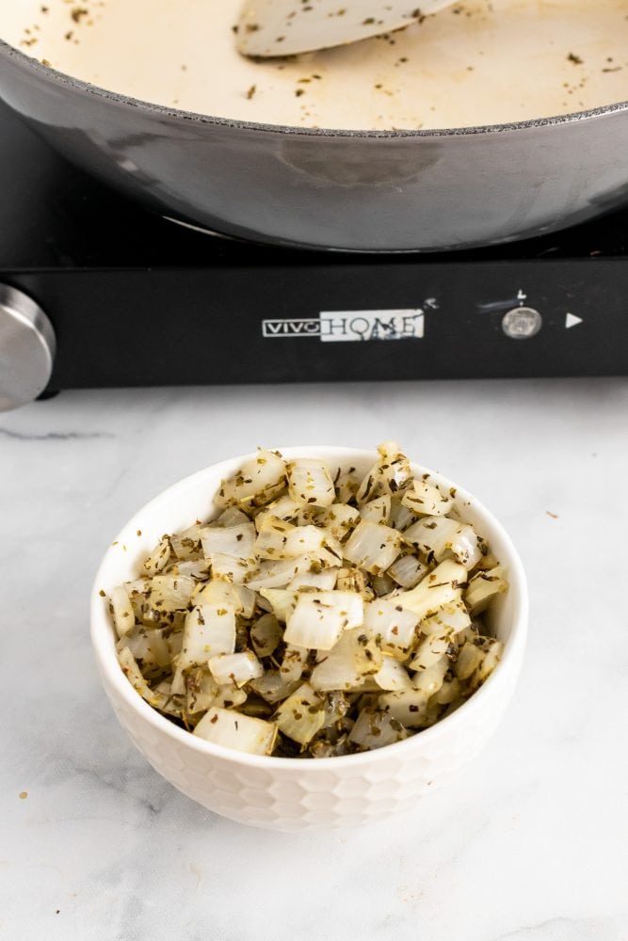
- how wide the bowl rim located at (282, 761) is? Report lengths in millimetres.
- about 115 millimeters
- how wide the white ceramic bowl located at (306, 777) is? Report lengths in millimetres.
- about 108 millimeters
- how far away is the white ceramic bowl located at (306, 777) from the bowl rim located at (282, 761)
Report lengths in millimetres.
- about 7 millimeters
